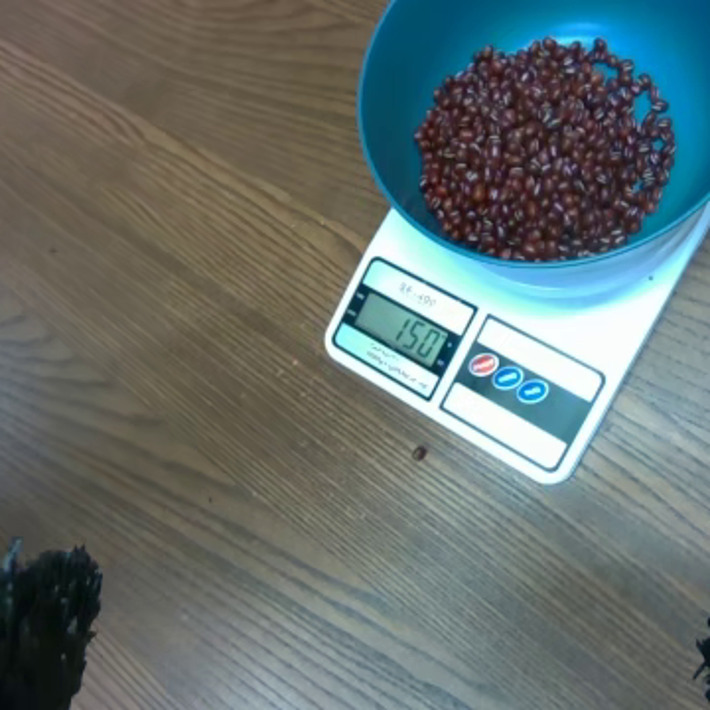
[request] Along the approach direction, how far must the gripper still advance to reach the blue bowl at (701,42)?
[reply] 0.245m more.
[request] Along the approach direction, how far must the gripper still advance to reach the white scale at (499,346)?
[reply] 0.229m more.
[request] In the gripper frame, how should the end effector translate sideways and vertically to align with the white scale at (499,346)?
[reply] It's 0.043m to the right and 0.062m down.
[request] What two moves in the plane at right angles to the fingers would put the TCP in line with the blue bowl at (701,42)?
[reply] Adjust 0.127m to the right and 0.080m up.
